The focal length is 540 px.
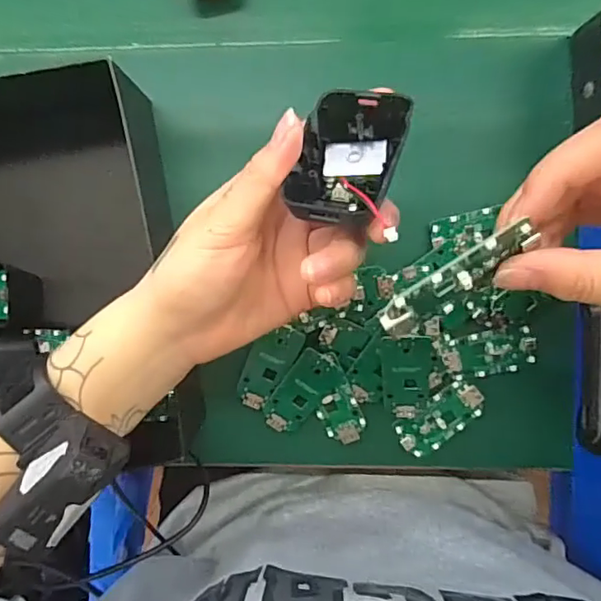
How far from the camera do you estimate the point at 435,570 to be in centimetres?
31.2

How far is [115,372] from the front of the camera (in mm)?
256

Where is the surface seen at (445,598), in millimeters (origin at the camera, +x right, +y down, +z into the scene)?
(68, 141, 268)

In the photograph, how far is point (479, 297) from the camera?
1.244 ft

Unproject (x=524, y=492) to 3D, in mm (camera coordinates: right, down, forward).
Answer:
(192, 166, 493)

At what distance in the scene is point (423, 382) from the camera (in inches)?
14.98

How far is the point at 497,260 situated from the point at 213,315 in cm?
12.3

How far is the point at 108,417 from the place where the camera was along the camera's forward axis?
265mm

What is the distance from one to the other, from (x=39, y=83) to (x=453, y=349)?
0.345 meters

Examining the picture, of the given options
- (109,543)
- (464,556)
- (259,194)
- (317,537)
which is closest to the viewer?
(259,194)

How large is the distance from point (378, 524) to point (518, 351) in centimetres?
15.4

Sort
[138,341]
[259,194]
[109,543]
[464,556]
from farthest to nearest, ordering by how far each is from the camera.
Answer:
[109,543] → [464,556] → [138,341] → [259,194]

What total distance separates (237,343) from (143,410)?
0.202 feet

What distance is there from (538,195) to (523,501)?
36.9 cm

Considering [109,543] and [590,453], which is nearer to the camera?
[590,453]

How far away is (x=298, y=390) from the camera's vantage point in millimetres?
382

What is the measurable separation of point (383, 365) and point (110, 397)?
0.189 meters

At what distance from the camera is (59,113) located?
0.380 m

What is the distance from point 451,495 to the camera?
0.459 metres

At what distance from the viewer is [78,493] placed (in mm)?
221

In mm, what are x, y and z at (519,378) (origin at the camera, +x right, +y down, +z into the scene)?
(295, 106, 769)

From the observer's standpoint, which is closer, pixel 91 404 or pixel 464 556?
pixel 91 404
